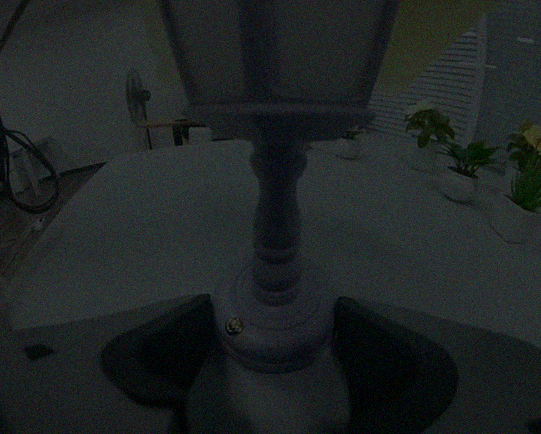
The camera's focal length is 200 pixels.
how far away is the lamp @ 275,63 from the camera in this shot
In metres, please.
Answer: 0.035 m.
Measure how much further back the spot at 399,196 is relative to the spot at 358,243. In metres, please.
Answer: 0.083 m.
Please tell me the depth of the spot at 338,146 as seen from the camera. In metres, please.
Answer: 0.401 m.
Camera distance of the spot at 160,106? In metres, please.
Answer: 2.505 m.
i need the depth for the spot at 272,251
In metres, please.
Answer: 0.075 m.
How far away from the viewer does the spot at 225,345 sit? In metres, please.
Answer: 0.088 m.
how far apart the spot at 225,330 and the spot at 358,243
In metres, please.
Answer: 0.137 m.
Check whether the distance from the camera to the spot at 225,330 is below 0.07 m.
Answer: No.
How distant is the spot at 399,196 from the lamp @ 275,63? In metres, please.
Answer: 0.295 m.
